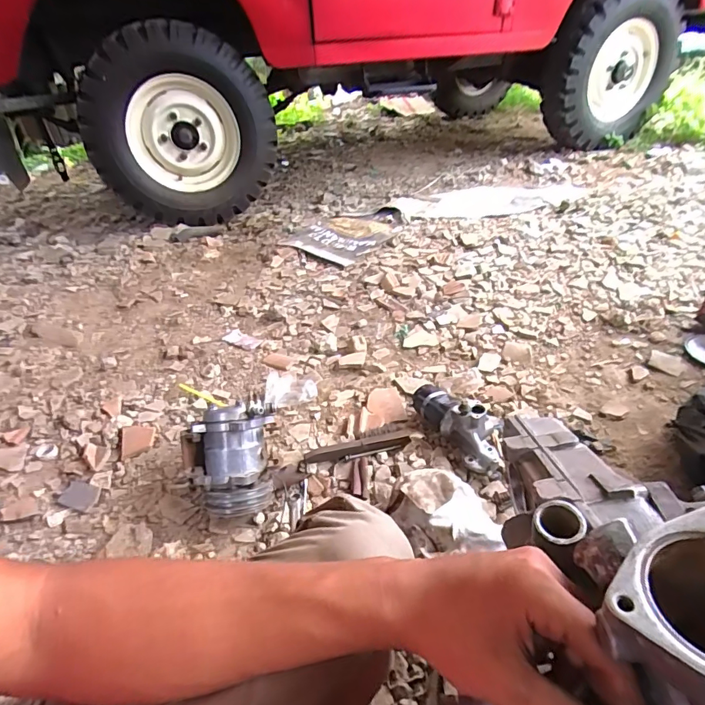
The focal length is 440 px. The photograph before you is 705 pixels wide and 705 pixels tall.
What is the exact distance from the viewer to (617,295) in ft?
4.434

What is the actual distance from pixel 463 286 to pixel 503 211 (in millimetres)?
711

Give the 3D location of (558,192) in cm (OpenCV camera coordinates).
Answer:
(96.1, -74.5, 206.4)

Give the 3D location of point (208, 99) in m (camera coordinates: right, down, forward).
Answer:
(-0.615, -1.079, 1.886)

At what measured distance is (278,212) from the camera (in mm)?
2109

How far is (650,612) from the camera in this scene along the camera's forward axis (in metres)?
0.174

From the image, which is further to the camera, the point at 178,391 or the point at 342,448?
the point at 178,391

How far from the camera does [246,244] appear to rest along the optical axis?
75.26 inches

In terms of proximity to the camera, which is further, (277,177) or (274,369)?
(277,177)

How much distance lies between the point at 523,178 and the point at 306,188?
1.131 metres

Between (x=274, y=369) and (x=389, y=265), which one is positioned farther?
(x=389, y=265)

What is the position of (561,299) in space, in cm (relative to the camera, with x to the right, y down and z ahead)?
(64.2, -16.3, 135.8)

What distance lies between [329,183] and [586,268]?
1471 millimetres

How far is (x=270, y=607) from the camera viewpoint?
25.8 cm

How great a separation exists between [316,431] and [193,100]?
62.10 inches

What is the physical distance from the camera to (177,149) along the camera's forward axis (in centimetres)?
190.7

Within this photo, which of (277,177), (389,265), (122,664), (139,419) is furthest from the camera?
(277,177)

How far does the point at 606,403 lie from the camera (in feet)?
3.354

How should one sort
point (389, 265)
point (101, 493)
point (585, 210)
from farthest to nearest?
point (585, 210) > point (389, 265) > point (101, 493)

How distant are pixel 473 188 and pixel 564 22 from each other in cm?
85.0

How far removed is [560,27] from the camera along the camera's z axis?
6.888 feet

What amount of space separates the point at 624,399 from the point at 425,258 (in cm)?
84.0

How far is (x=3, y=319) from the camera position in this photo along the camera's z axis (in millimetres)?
1527
